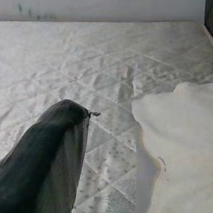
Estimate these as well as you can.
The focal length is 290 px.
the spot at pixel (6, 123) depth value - 74.2 centimeters
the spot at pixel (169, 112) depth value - 53.1 centimeters
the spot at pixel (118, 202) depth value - 52.9 centimeters
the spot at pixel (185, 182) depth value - 37.3 centimeters
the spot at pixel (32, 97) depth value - 83.2 centimeters
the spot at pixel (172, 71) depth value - 91.4 centimeters
